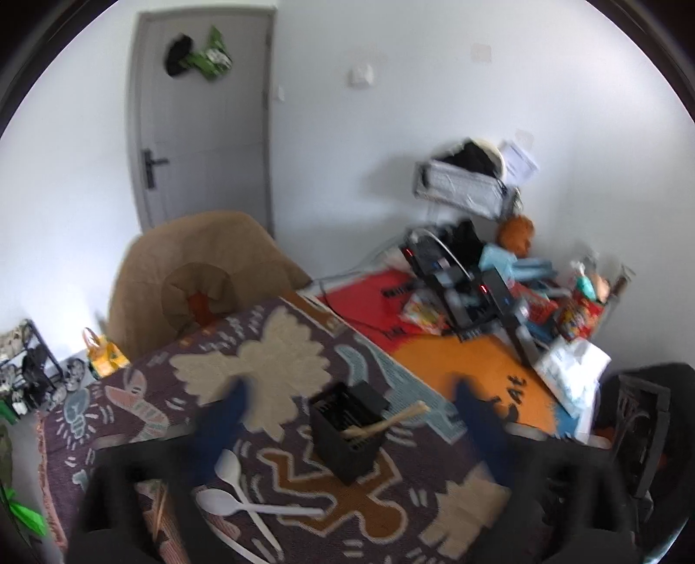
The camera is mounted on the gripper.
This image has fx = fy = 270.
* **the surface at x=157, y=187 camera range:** 1.108 meters
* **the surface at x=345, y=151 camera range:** 1.004 meters
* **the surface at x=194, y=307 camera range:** 0.609 meters
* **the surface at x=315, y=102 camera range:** 1.002 meters
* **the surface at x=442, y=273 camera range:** 0.502 meters
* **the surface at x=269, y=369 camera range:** 0.419 meters
